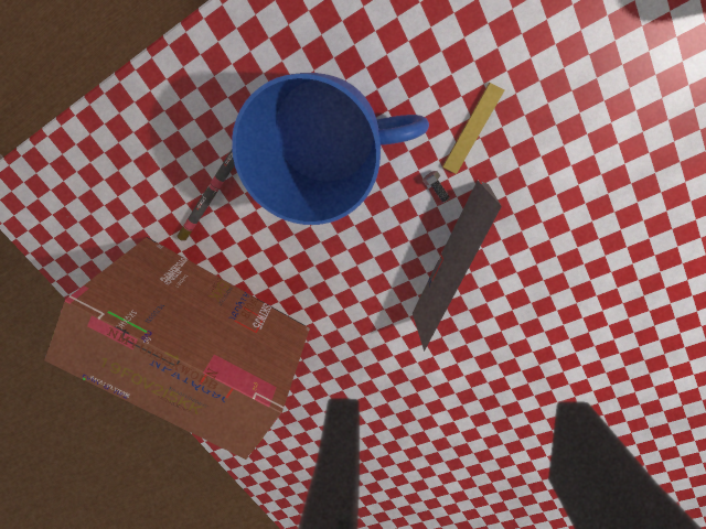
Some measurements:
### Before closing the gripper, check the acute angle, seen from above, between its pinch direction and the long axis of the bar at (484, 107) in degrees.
65

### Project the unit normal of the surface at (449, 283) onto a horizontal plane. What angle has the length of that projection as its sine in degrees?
80

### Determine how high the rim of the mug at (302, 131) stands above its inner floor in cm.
7.8

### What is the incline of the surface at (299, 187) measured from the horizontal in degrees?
84

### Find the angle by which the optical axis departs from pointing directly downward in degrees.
27

